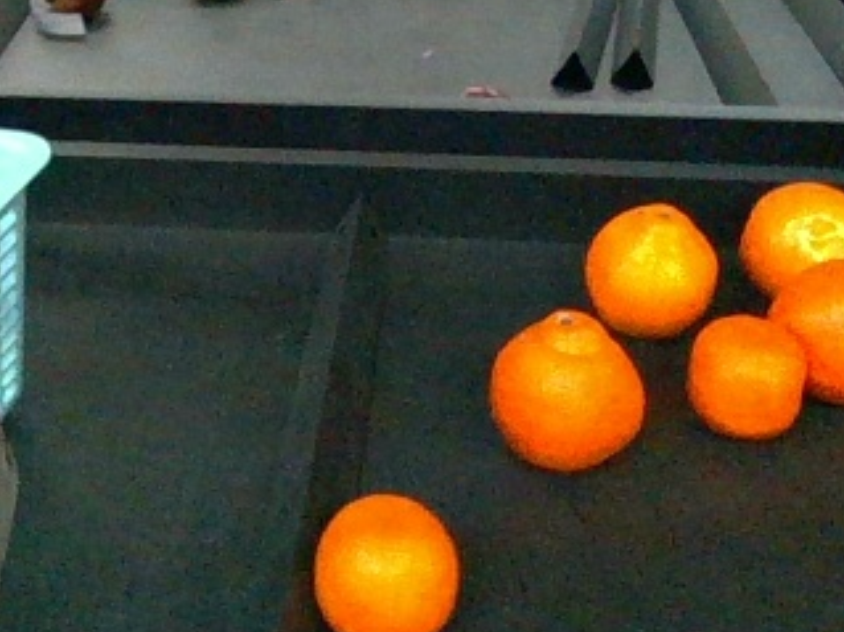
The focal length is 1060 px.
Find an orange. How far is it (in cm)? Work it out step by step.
Position in the image: (760, 326)
Edge pixels: (746, 316), (746, 440)
Size in pixels = 440 - 316 = 124 px
Actual size ≈ 8.0 cm
Distance from the camera = focal length · actual size / size in pixels = 1060 · 8.0 / 124 = 68.4 cm
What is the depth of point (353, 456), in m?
0.67
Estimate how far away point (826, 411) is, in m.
0.71
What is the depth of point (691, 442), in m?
0.69
